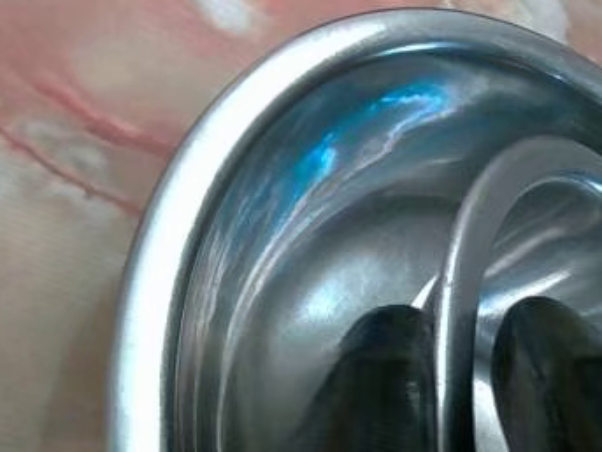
Query: What's the camera depth reading for pixel <339, 142>? I need it in millimeters.
Result: 146
Query: How do pixel <255, 76> and pixel <374, 246> compare, which is closer to the camera?
Result: pixel <255, 76>
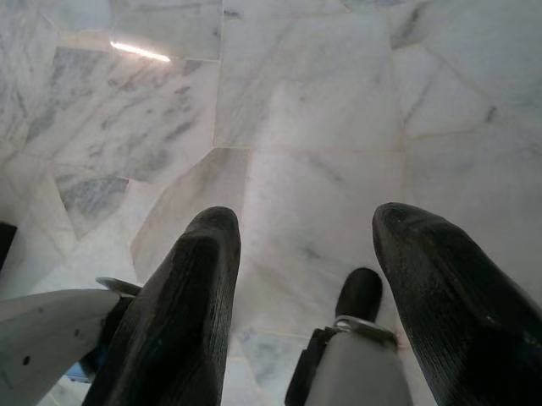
Query: What's the camera depth reading for pixel <149, 127>? I need it in millimeters.
Result: 833
Query: How do pixel <46, 64> and pixel <356, 284> compare, which is closer to the camera?
Result: pixel <356, 284>
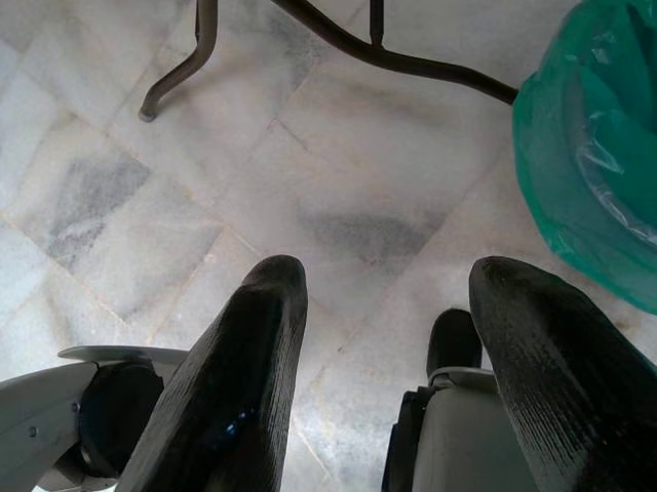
Query: What's the camera depth reading for pixel <124, 244>? I need it in millimeters.
Result: 742
Query: How do pixel <331, 68> and pixel <260, 359> compare, which is closer to the camera?
Result: pixel <260, 359>
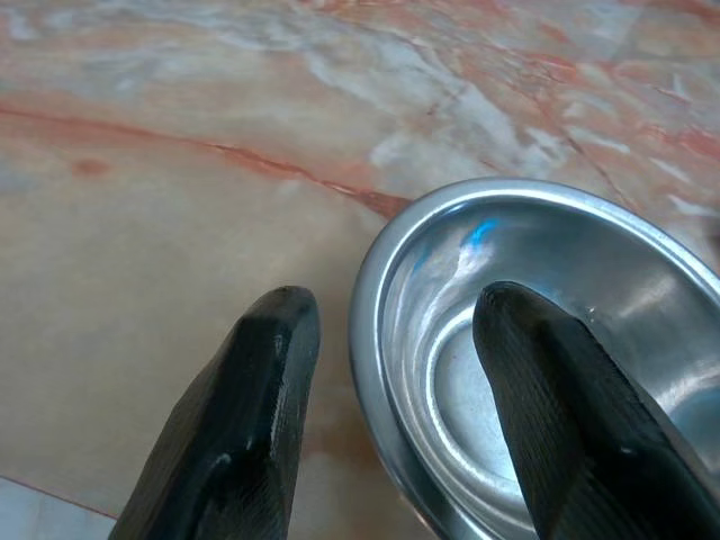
Query: What's the camera depth reading for pixel <686, 374>? I need it in millimeters.
Result: 150
Query: How do pixel <88, 197> and pixel <483, 61> compare, which is closer to the camera?
Result: pixel <88, 197>
